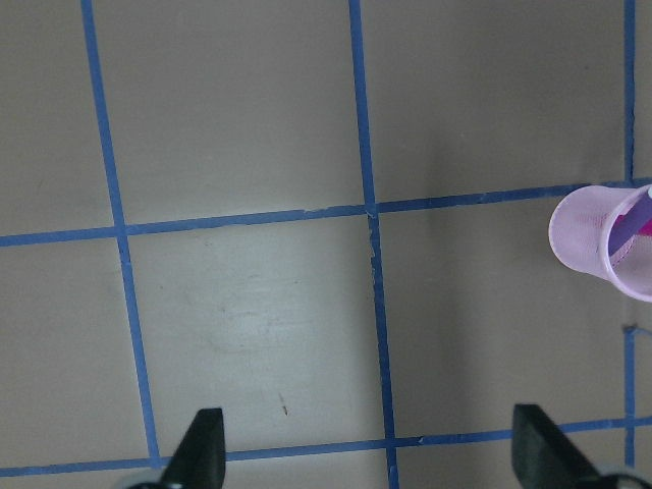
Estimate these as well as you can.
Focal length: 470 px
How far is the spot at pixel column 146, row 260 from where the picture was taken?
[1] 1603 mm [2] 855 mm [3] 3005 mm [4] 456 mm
[4]
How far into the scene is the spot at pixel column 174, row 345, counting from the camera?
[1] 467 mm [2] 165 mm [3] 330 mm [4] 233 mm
[1]
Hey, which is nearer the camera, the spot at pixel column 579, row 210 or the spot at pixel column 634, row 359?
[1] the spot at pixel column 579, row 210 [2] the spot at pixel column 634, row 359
[1]
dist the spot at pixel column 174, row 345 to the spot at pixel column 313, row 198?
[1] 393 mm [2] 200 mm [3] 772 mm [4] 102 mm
[2]
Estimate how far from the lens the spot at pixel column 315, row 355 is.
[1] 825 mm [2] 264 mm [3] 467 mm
[3]
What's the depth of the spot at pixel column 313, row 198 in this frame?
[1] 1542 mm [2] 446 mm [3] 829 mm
[2]
